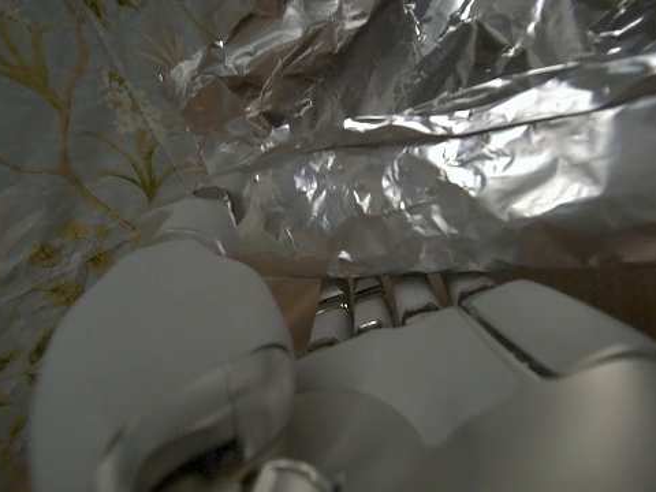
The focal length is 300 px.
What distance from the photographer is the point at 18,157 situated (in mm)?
337

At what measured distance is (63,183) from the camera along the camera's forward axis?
0.366 m

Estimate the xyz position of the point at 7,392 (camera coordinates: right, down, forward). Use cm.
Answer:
(-32.8, 13.9, 31.3)

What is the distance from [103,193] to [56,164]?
5.1 cm

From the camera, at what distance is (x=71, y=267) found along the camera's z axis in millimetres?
361

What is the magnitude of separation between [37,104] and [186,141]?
0.177 meters

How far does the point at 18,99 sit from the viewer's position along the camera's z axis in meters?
0.345

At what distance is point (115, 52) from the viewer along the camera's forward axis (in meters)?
0.441

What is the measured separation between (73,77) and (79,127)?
0.197 feet

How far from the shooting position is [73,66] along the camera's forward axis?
0.394 m

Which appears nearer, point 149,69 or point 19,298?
point 19,298

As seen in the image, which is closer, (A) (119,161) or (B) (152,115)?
(A) (119,161)

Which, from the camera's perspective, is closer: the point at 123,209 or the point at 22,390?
the point at 22,390

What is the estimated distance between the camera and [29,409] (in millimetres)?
325

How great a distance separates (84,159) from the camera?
0.386 meters

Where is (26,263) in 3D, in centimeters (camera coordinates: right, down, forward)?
(-32.5, 1.7, 33.2)

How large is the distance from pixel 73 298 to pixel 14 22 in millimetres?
295

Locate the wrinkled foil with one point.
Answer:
(476, 178)
